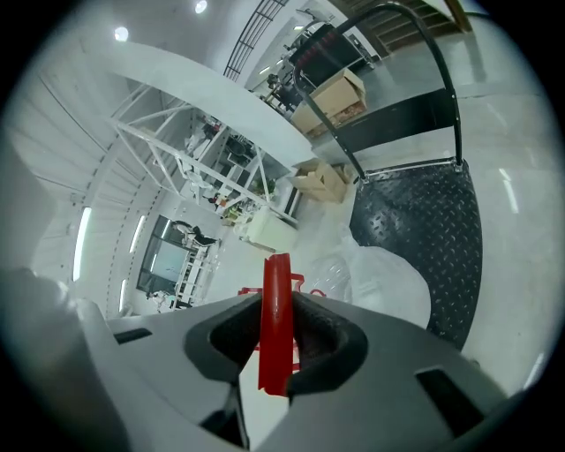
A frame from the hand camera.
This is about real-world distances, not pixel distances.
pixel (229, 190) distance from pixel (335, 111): 1080 mm
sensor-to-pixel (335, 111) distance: 805 mm
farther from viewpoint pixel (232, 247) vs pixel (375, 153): pixel (232, 247)
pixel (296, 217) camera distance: 1385 mm
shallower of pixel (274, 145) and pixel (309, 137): pixel (274, 145)
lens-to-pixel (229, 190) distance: 1044 mm
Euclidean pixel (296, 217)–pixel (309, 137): 851 mm
